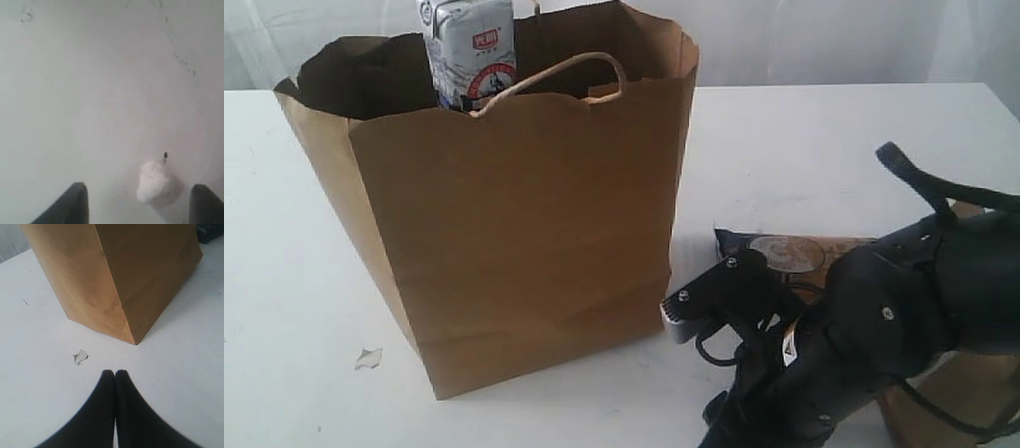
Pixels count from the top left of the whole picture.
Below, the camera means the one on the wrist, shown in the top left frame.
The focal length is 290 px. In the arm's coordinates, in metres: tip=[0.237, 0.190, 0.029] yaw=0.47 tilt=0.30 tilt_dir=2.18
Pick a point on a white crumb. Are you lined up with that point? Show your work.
White crumb: at (154, 184)
Going straight down, the gripper lands at: (137, 192)
Offset right in the picture ≈ 0.008 m
Offset up in the picture ≈ 0.004 m
Picture right, in the arm's axes = (cos(yaw), sin(yaw)) = (cos(0.47), sin(0.47)) = (0.892, 0.453)
Picture up, in the arm's axes = (-sin(yaw), cos(yaw)) = (-0.453, 0.892)
Move = offset right × picture right + offset up × picture up = 0.008 × (0.892, 0.453) + 0.004 × (-0.453, 0.892) = (0.005, 0.007) m
Target = tip + move = (0.237, 0.190) + (0.005, 0.007) = (0.242, 0.197) m
Distance to move = √(0.005² + 0.007²) = 0.009 m
Lined up (within 0.02 m)? 0.009 < 0.02, so yes
